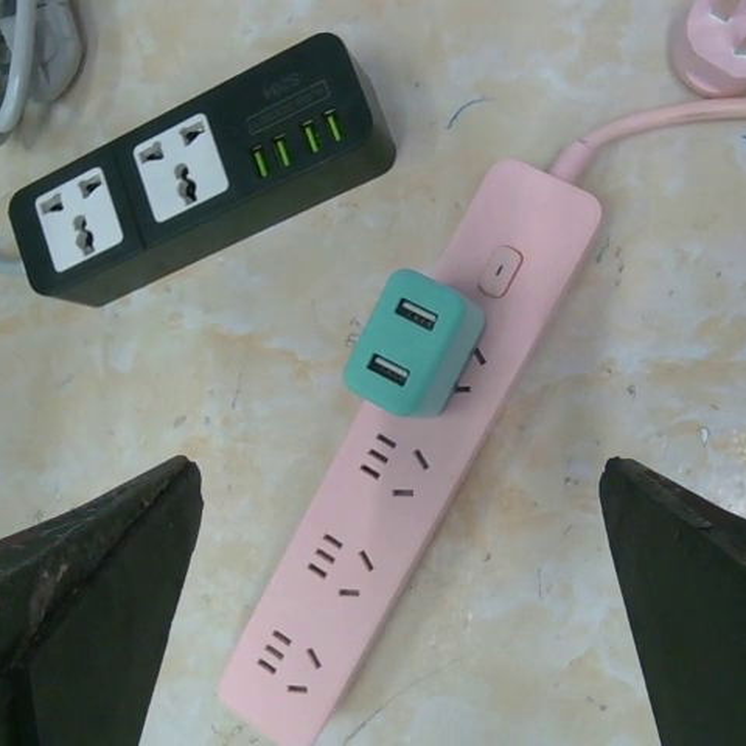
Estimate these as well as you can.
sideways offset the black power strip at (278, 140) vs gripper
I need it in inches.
2.0 inches to the left
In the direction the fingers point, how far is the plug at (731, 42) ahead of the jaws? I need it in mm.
156 millimeters
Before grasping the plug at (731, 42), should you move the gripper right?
Yes
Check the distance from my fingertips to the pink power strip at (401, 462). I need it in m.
0.092 meters
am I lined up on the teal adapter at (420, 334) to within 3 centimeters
Yes
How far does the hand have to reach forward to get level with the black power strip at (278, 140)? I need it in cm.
15.4 centimeters
